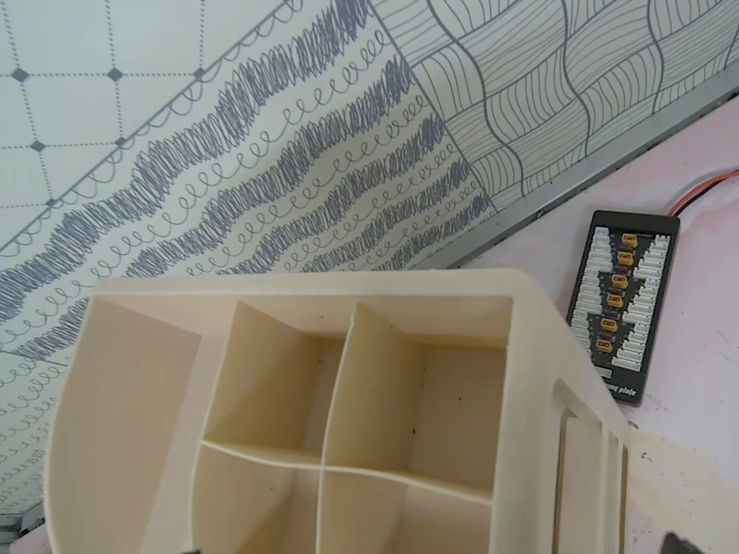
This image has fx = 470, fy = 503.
The depth of the spot at pixel (375, 393) is sixteen centimetres.
The distance between the lens and the spot at pixel (492, 85) is thirty-six centimetres.
The distance between the lens and the spot at pixel (388, 520) is sixteen centimetres.
Along the camera's viewing axis, the spot at pixel (487, 177) is forty-three centimetres out.
Going straight from the spot at pixel (416, 283) to the spot at pixel (504, 77) covers twenty-seven centimetres.
The z-distance from the camera to the spot at pixel (416, 283) is fourteen centimetres.
The photo places the spot at pixel (504, 77) at a depth of thirty-five centimetres.
